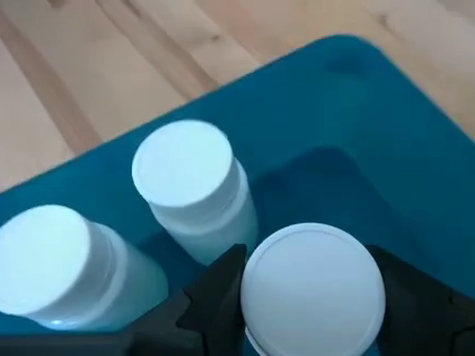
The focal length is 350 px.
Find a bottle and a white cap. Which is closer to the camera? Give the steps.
Bottle: at (187, 172), depth ~ 12.0 cm
White cap: at (313, 289), depth ~ 8.3 cm
Compare the depths: 8.3 < 12.0
Answer: white cap
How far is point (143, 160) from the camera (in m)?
0.12
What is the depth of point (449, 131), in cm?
13.7
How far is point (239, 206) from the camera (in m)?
0.14
